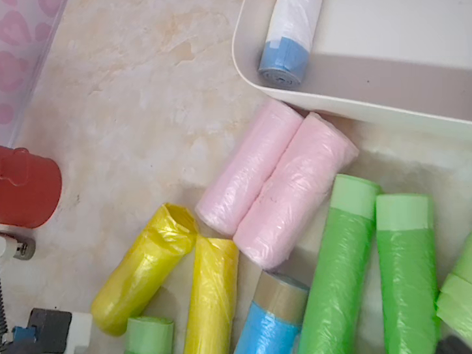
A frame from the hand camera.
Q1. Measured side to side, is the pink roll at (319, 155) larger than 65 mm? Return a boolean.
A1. False

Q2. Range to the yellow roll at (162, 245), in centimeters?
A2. That's 43 cm.

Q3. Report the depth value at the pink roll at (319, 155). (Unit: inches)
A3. Depth: 15 in.

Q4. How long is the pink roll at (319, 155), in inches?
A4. It comes to about 5 in.

